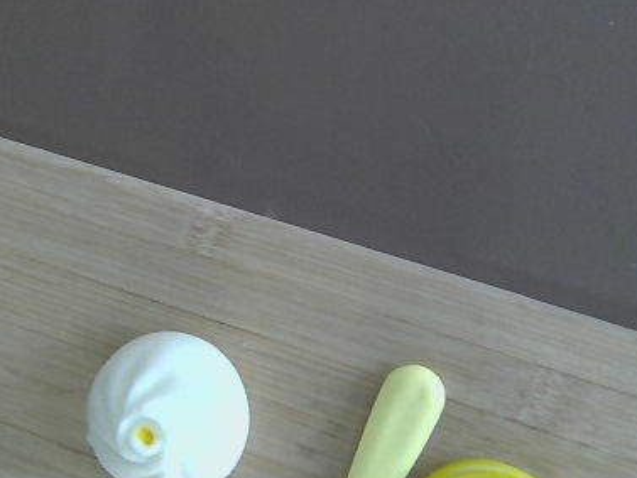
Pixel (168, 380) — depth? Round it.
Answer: 27 cm
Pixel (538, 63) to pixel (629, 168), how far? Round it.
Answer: 5 cm
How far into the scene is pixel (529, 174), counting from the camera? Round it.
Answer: 30 cm
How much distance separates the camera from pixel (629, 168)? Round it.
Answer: 29 cm
